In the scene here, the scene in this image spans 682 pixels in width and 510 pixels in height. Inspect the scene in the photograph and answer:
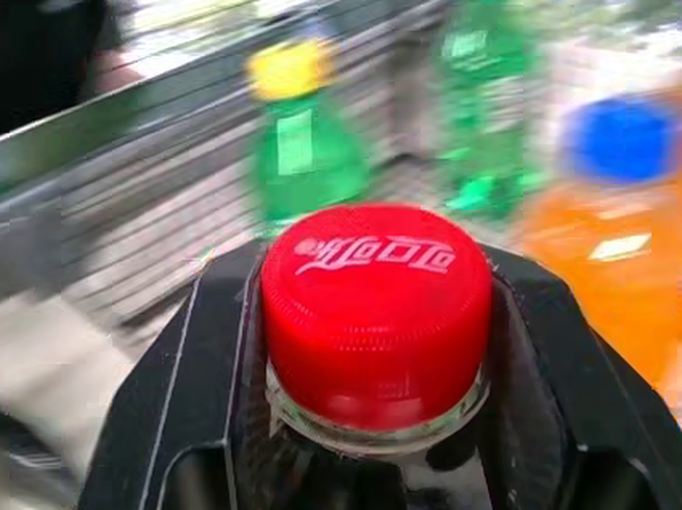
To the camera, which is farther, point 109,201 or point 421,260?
point 109,201

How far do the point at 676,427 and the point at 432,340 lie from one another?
0.082ft

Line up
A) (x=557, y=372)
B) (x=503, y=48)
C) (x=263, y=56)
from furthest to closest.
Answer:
(x=503, y=48)
(x=263, y=56)
(x=557, y=372)

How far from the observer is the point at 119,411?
0.064m

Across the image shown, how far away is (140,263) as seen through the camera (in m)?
0.428

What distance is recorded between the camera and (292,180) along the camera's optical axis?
0.275 metres

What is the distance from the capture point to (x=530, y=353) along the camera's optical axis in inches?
2.72

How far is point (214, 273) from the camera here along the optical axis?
0.081 metres

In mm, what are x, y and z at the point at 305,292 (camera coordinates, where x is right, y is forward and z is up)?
(-4, 76, -4)

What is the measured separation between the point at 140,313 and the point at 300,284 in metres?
0.333

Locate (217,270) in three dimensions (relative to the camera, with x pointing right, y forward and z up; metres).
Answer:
(-0.016, 0.082, -0.002)

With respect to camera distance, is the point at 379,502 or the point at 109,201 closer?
the point at 379,502

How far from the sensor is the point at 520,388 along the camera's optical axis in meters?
0.071

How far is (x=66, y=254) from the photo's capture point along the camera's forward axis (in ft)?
1.248

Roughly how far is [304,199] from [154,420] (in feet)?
0.713

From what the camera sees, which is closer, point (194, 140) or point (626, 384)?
point (626, 384)

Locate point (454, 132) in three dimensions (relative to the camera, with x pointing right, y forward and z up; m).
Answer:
(0.071, 0.402, 0.078)

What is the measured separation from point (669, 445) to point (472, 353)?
2.2cm

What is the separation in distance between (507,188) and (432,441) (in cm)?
34.3

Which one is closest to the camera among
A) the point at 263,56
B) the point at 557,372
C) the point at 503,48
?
the point at 557,372

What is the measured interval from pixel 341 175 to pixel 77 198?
191 mm

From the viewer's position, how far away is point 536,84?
1.216 feet

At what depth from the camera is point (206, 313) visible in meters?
0.074
